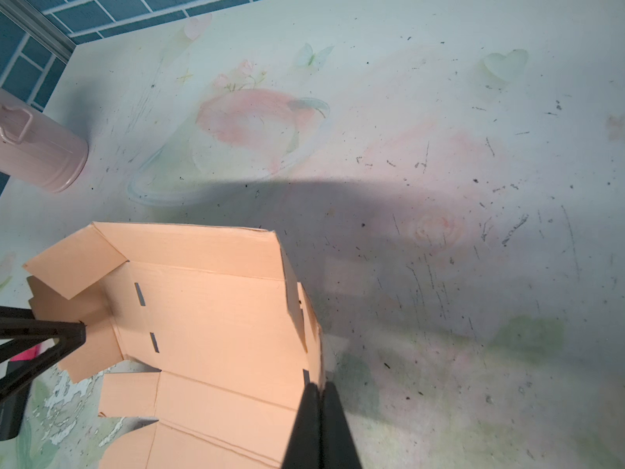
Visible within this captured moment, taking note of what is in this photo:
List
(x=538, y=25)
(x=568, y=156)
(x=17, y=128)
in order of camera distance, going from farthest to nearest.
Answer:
(x=17, y=128), (x=538, y=25), (x=568, y=156)

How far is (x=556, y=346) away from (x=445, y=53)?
0.26 meters

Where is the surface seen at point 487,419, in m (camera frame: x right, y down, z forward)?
(0.114, 0.112, 0.166)

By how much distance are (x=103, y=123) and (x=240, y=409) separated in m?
0.46

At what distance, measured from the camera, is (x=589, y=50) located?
225 millimetres

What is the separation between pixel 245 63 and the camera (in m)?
0.36

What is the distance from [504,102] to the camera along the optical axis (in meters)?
0.23

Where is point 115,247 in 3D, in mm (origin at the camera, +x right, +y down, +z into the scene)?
(-138, 9, 185)

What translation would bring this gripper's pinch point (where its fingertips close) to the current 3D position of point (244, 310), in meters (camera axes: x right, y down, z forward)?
(-0.048, -0.004, 0.088)

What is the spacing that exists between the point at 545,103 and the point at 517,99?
0.02m

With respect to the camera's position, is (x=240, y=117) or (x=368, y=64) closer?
(x=368, y=64)

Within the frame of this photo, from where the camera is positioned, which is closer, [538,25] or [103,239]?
[103,239]

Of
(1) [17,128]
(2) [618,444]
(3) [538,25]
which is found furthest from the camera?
(1) [17,128]

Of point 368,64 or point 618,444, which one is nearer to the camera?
point 618,444

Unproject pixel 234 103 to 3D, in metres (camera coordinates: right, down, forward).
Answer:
(-0.100, -0.156, 0.344)

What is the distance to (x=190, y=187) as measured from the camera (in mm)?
320

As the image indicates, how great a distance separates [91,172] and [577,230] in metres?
0.56

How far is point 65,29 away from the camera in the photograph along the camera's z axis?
547 mm

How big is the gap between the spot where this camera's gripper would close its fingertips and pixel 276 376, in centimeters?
10.9

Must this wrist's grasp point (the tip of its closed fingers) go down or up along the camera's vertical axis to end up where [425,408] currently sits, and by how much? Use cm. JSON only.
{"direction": "down", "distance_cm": 5.9}

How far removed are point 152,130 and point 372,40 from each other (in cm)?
31.1

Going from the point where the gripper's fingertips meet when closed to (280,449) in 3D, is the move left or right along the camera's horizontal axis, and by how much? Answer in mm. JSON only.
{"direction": "left", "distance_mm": 25}

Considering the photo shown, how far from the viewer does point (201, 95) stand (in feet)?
1.21

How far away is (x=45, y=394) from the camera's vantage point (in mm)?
287

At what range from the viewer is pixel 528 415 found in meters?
0.16

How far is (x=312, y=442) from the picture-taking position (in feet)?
0.22

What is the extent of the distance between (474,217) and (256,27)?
0.37 metres
